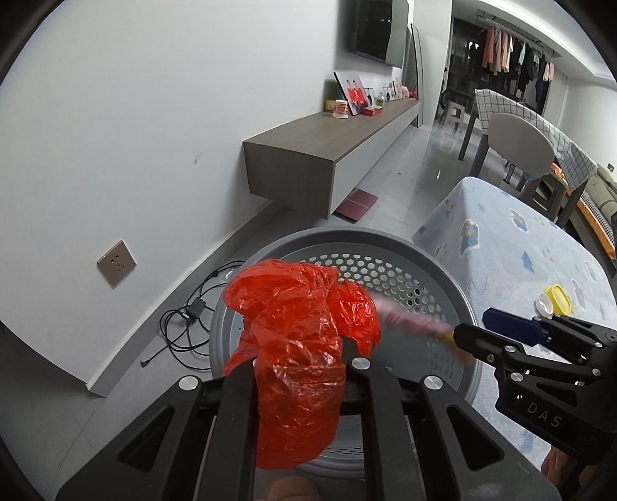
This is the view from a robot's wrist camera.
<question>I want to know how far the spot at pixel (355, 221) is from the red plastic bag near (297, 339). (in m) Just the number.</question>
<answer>0.981</answer>
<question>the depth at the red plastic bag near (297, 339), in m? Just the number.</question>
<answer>0.077</answer>
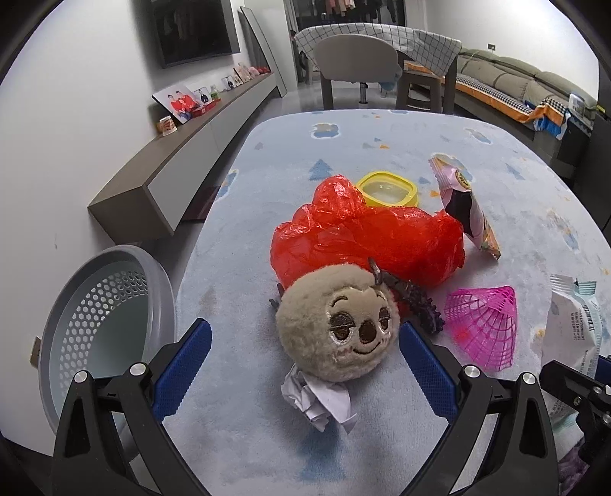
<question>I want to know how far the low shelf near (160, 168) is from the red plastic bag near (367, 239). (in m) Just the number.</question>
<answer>0.685</answer>
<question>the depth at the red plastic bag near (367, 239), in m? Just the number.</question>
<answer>0.152</answer>
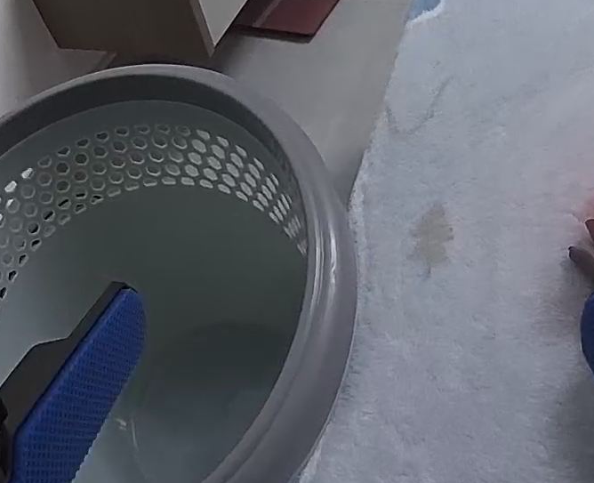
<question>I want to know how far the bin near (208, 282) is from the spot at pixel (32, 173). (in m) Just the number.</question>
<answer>0.156</answer>
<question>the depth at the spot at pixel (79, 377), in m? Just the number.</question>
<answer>0.093</answer>
